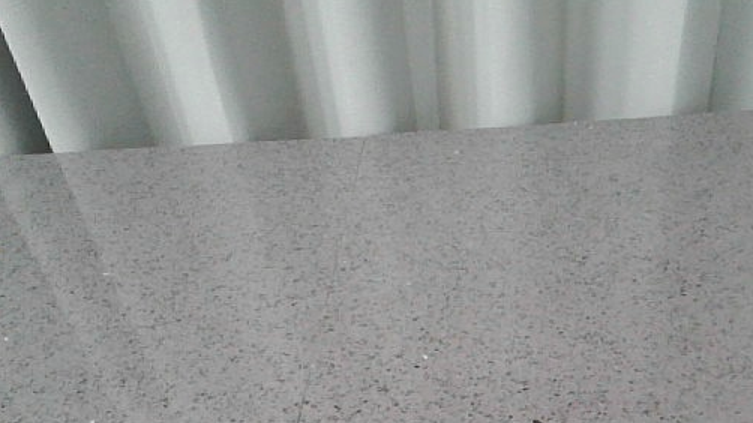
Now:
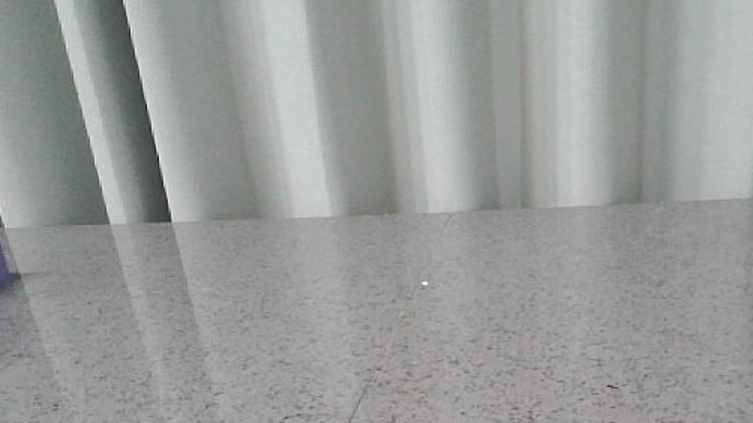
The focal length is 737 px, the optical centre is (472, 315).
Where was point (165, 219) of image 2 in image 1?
[45, 150]
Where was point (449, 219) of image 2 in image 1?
[363, 149]
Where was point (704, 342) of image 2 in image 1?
[624, 352]
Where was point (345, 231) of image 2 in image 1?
[251, 170]
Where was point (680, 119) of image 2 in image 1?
[605, 28]
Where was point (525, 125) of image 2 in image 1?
[440, 36]
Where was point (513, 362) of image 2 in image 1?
[441, 388]
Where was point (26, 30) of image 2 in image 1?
out of view
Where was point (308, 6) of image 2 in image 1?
out of view
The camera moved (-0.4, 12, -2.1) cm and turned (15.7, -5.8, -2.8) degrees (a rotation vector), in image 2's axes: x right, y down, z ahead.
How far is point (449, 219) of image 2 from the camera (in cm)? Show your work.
Same point in image 1: (363, 149)
Lens distortion: small
Corrected for the turn = (363, 149) rotated by (-15.7, 5.8, 2.8) degrees = (444, 351)
Disparity in y = 351 − 219 = 132 px
Pixels from centre = 351 − 315 = 36 px
Depth = (focal length × move down − pixels from centre × move ahead) ÷ disparity = (737 × 12 − 36 × (-2.1)) ÷ 132 = (8844 − (-75.6)) ÷ 132 = 8919.6 ÷ 132 = 67.6 cm
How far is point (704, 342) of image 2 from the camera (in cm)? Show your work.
Same point in image 1: (624, 352)
Lens distortion: small
Corrected for the turn = (624, 352) rotated by (-15.7, 5.8, 2.8) degrees = (708, 577)
Disparity in y = 577 − 342 = 235 px
Pixels from centre = 577 − 315 = 262 px
Depth = (focal length × move down − pixels from centre × move ahead) ÷ disparity = (737 × 12 − 262 × (-2.1)) ÷ 235 = (8844 − (-550.2)) ÷ 235 = 9394.2 ÷ 235 = 40.0 cm
